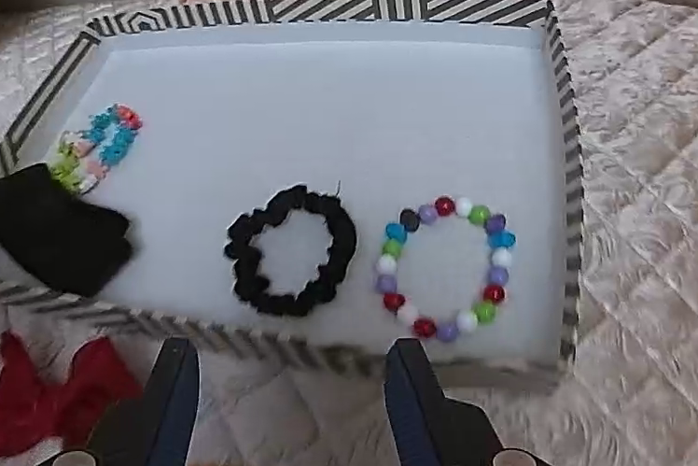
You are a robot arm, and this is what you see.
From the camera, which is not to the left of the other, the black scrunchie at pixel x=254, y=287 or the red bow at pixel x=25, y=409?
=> The black scrunchie.
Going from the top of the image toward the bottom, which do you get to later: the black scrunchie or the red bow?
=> The red bow.
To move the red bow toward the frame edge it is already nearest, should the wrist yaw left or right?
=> Right.
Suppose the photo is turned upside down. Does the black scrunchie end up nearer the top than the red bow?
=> No.
